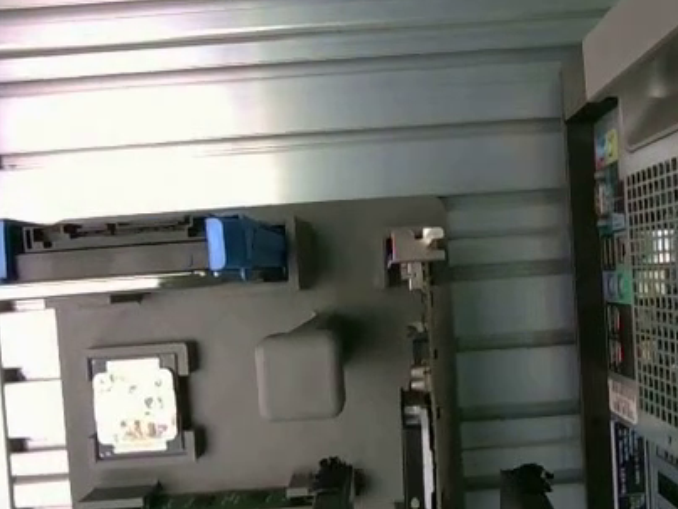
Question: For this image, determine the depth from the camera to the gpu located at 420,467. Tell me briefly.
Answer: 0.285 m or so.

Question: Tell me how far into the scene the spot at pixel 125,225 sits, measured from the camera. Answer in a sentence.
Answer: That's 0.221 m.

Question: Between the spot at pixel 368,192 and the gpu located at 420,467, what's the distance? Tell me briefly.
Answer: About 0.154 m, straight-line.

